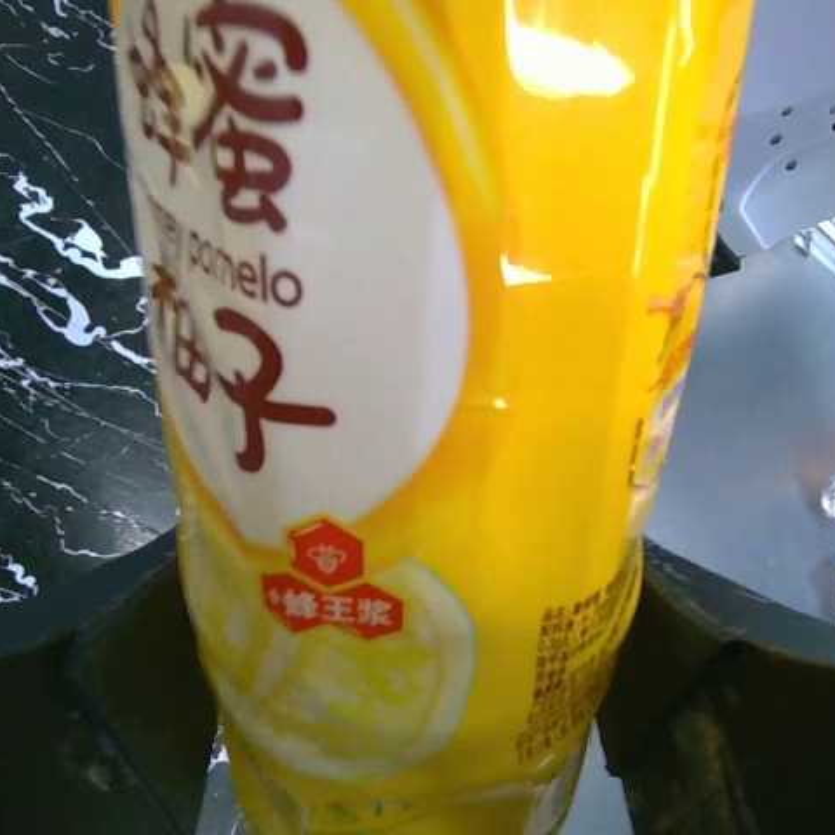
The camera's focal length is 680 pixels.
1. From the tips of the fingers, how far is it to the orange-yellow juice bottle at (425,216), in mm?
101 mm.
